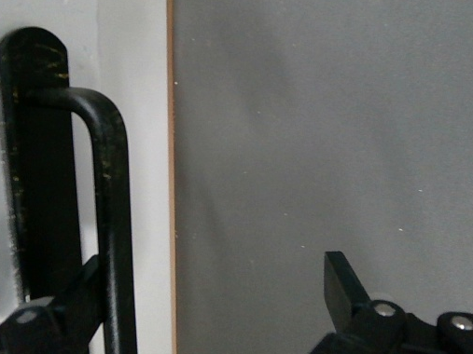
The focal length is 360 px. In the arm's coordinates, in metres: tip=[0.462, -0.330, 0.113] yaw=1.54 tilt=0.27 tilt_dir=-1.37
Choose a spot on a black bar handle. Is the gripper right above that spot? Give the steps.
Black bar handle: at (114, 219)
Going straight down, the gripper lands at: (271, 195)
Offset right in the picture ≈ -0.022 m
Offset up in the picture ≈ 0.042 m (measured in the arm's xy plane; from this camera angle, the point appears below the landing spot)
Picture right, in the arm's axes = (cos(yaw), sin(yaw)) = (cos(1.54), sin(1.54)) = (0.031, 1.000)
Picture up, in the arm's axes = (-sin(yaw), cos(yaw)) = (-1.000, 0.031)
Move = offset right × picture right + offset up × picture up = -0.022 × (0.031, 1.000) + 0.042 × (-1.000, 0.031) = (-0.043, -0.021) m
Goal = tip + move = (0.462, -0.330) + (-0.043, -0.021) = (0.419, -0.351) m
Distance to move = √((-0.043)² + (-0.021)²) = 0.048 m
Lined up (within 0.02 m)? 0.048 ≥ 0.02, so no
